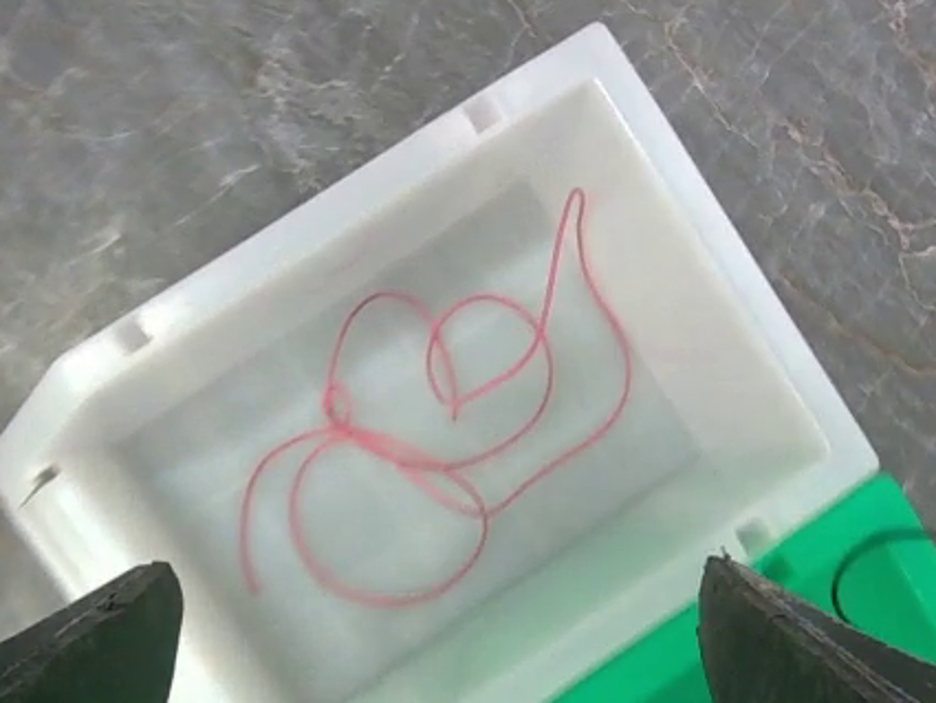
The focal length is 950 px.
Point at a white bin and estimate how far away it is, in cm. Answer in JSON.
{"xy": [342, 695], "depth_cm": 28.2}
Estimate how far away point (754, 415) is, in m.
0.23
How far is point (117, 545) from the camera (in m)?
0.24
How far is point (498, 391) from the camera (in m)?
0.29
